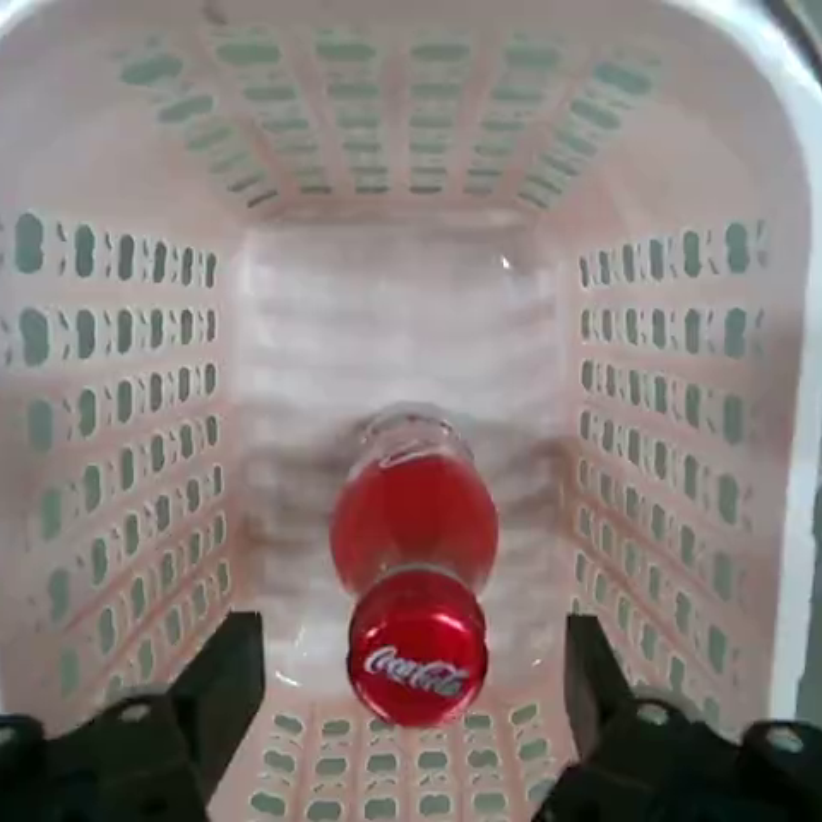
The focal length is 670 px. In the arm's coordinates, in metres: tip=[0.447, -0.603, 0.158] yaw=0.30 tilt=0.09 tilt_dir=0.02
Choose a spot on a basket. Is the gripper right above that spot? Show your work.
Basket: pixel (108, 158)
Where the gripper would land: (416, 635)
Offset right in the picture ~ -0.077 m
Offset up in the picture ~ 0.116 m
Picture right, in the arm's axes = (cos(yaw), sin(yaw)) = (cos(0.30), sin(0.30)) = (0.955, 0.296)
Picture up, in the arm's axes = (-sin(yaw), cos(yaw)) = (-0.296, 0.955)
Move = offset right * picture right + offset up * picture up = -0.077 * (0.955, 0.296) + 0.116 * (-0.296, 0.955) = (-0.108, 0.088) m
Target = tip + move = (0.447, -0.603) + (-0.108, 0.088) = (0.339, -0.515) m
Length of the move = sqrt((-0.108)**2 + 0.088**2) = 0.139 m
Lined up (within 0.02 m)? 0.139 >= 0.02, so no
